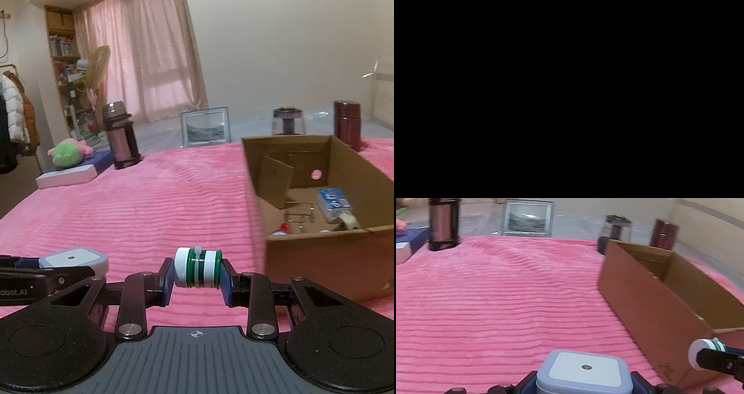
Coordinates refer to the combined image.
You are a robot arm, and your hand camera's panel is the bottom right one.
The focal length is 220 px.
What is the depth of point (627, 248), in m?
0.496
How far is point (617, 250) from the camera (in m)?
0.443
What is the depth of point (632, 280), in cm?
39.7
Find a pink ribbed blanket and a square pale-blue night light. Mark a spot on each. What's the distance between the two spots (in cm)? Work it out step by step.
Pink ribbed blanket: at (479, 312), depth ≈ 39.9 cm
Square pale-blue night light: at (584, 382), depth ≈ 12.0 cm
Difference across the image ≈ 21.5 cm
Depth difference = 39.9 - 12.0 = 27.9 cm
Distance = √(difference across the image² + depth difference²) = √(21.5² + 27.9²) = 35.2 cm
